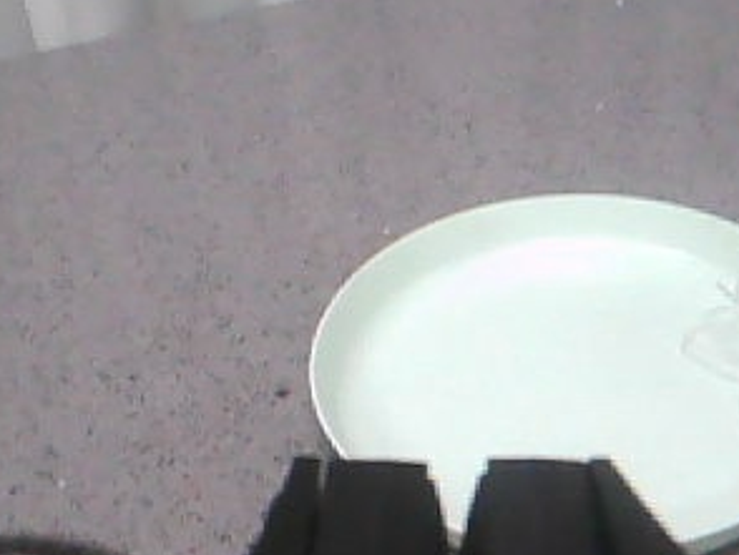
As seen in the photo, which lies farther from the camera: the spot at (121, 287) or the spot at (451, 28)? the spot at (451, 28)
I want to know how far the spot at (370, 26) is from the camera. about 27.3 inches
Say the depth of the spot at (91, 1). about 27.7 inches
I'm checking: the spot at (436, 264) further than 10 inches from the camera? yes
